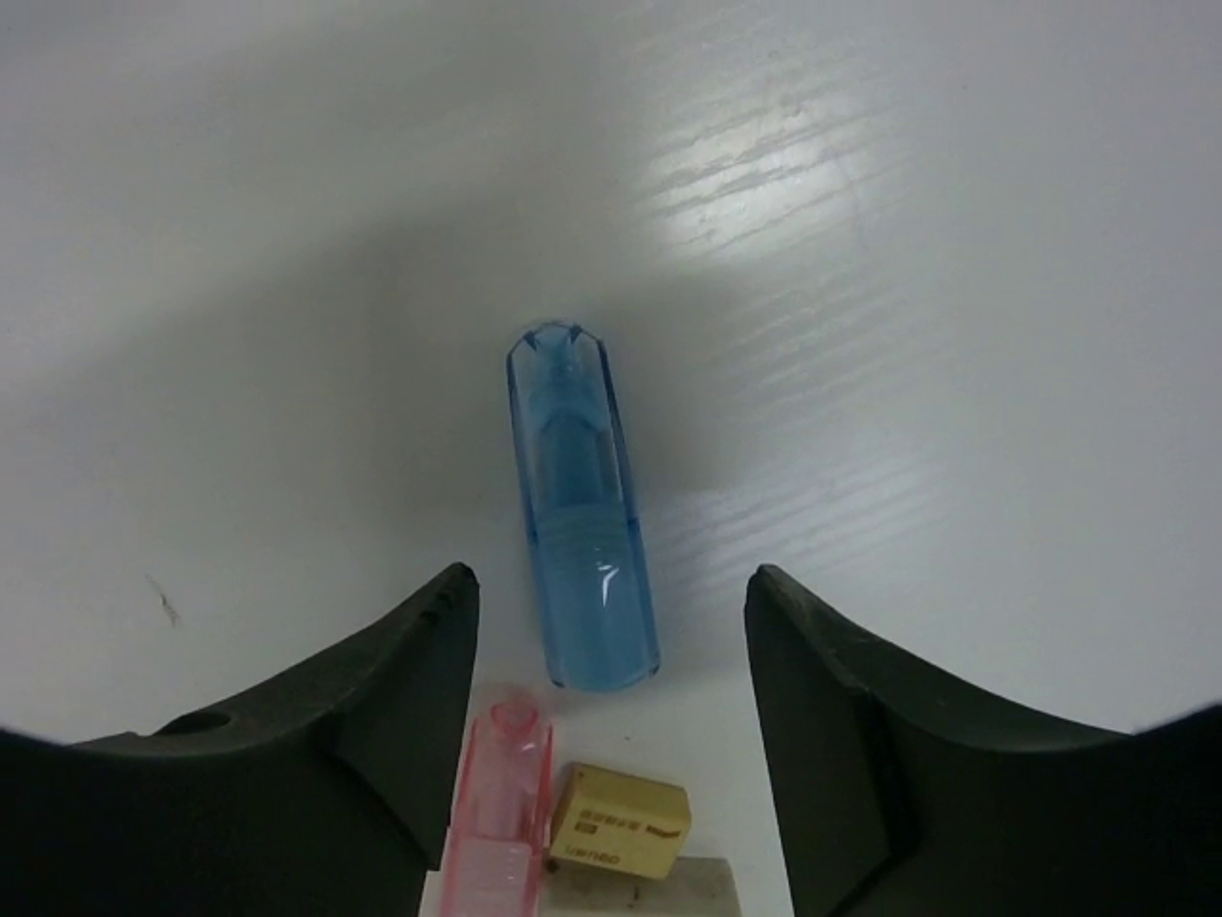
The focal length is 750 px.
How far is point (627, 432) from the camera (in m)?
0.164
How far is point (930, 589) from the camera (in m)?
0.184
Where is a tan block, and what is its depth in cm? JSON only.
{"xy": [617, 818], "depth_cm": 18.9}
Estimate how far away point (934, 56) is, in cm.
14.1
